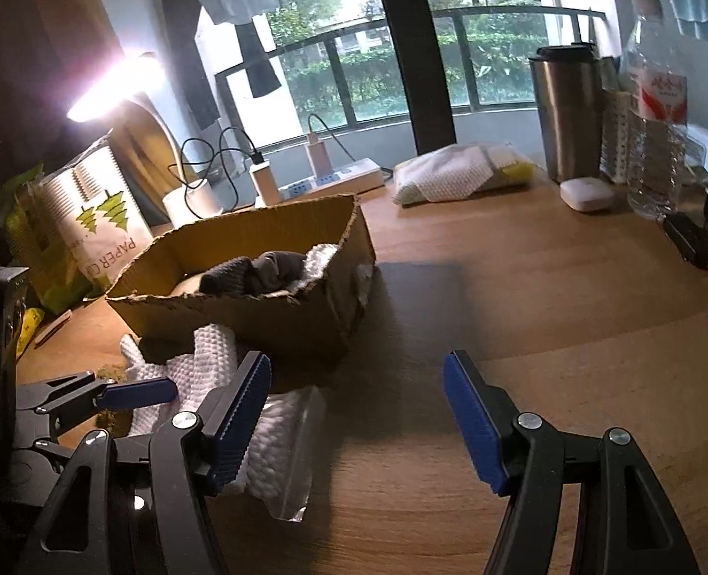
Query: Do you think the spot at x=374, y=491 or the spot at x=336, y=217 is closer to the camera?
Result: The spot at x=374, y=491.
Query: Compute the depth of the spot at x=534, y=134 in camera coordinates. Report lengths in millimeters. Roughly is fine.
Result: It's roughly 1427 millimetres from the lens.
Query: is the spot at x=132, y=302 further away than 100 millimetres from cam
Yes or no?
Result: Yes.
